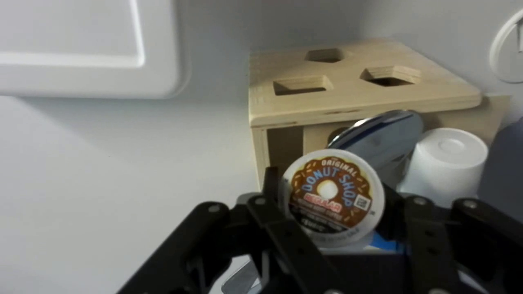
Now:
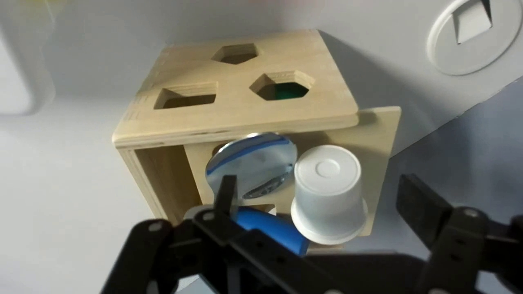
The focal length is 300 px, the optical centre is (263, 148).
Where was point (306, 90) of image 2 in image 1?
[408, 82]
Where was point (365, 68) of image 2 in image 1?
hidden
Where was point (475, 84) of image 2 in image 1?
out of view
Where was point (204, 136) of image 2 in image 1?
[336, 115]
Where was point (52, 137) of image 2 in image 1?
[127, 140]
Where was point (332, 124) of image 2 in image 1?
[455, 104]
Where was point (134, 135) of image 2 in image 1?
[271, 114]
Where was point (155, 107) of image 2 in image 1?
[276, 94]
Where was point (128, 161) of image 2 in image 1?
[257, 141]
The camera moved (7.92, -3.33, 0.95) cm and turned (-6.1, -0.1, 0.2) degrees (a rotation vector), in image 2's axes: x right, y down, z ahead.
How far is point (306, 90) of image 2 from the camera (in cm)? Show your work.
Same point in image 1: (408, 82)
Lens distortion: small
With the camera's turn undone = (408, 82) rotated by (6.1, 0.1, -0.2) degrees = (413, 47)
Shift in x = 413 − 306 = 107 px
Pixels from centre = 413 − 263 = 150 px
Depth = (focal length × move right − pixels from centre × move ahead) / shift = (300 × 7.92 − 150 × 0.95) / 107 = (2376 − 142.5) / 107 = 2233.5 / 107 = 20.9 cm
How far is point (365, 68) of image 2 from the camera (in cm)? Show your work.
Same point in image 1: hidden, so can't triangulate
Depth ≈ 30.8 cm
